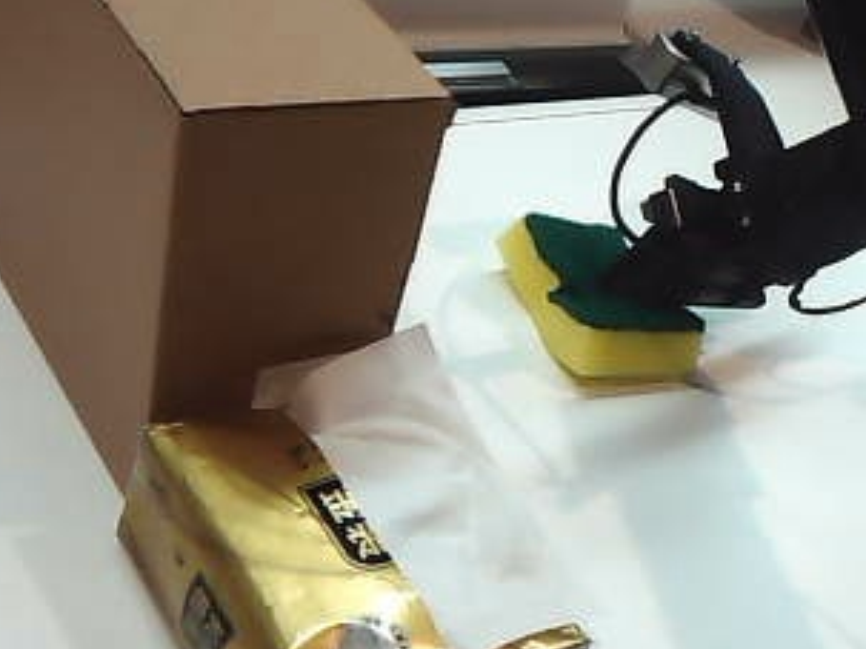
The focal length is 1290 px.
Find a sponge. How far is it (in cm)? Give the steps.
Location: (604, 335)
Opposite edges: (519, 223), (665, 379)
Size in pixels = sqrt((665 - 519)^2 + (379 - 223)^2) = 214 px
True size ≈ 10.6 cm
Distance from the camera = focal length * true size / size in pixels = 1290 * 10.6 / 214 = 63.9 cm
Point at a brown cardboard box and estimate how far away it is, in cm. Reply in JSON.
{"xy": [184, 135], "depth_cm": 36.6}
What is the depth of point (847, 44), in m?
0.562
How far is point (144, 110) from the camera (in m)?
0.380
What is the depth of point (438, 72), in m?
0.811
